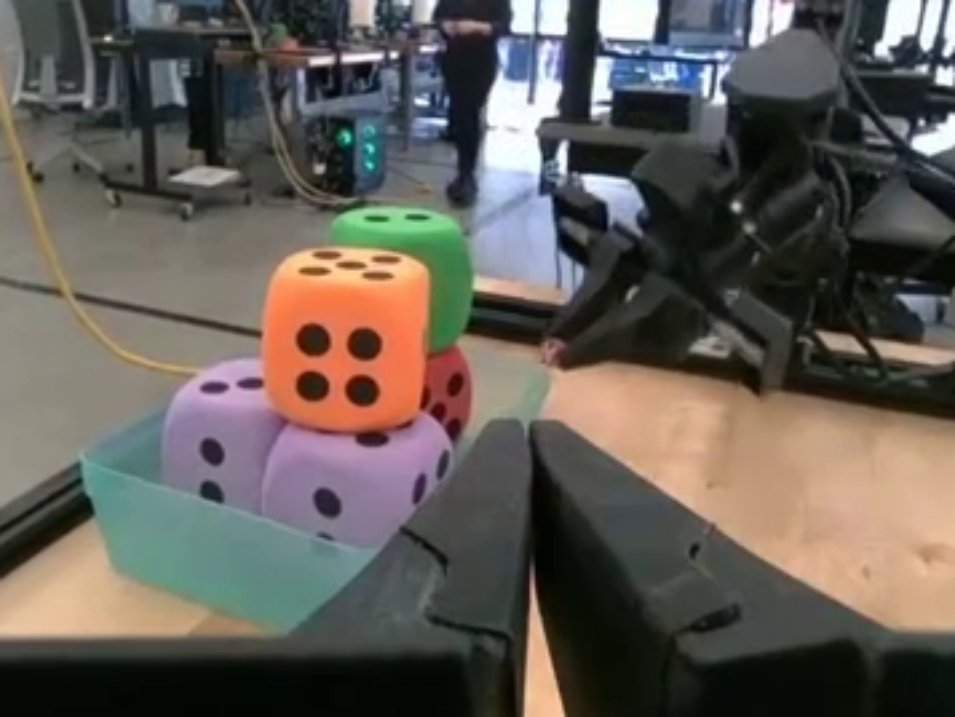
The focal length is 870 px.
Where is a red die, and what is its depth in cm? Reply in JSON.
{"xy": [448, 397], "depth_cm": 49.9}
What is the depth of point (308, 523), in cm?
44.1
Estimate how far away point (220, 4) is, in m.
4.777
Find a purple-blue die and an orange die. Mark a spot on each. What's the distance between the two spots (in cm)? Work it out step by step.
Purple-blue die: pixel (220, 421), depth ≈ 45.5 cm
Orange die: pixel (346, 292), depth ≈ 41.9 cm
Gap in the image plane ≈ 9.7 cm
Depth gap = 45.5 - 41.9 = 3.6 cm
Straight-line distance = sqrt(gap in the image plane^2 + depth gap^2) = sqrt(9.7^2 + 3.6^2) = 10.3 cm
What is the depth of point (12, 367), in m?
2.625
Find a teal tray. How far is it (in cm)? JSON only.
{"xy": [191, 547], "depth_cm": 44.0}
